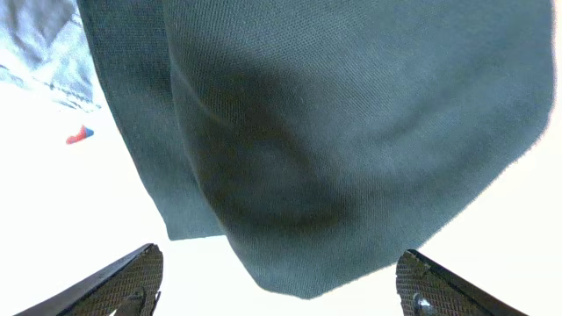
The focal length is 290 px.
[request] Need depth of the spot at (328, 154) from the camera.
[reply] 0.139 m
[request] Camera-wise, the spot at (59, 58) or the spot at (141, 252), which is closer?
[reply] the spot at (141, 252)
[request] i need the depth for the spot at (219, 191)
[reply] 0.143 m
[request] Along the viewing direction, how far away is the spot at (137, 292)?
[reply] 0.082 m
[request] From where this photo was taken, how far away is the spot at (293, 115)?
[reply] 0.127 m
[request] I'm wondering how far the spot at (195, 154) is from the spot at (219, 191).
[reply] 0.022 m
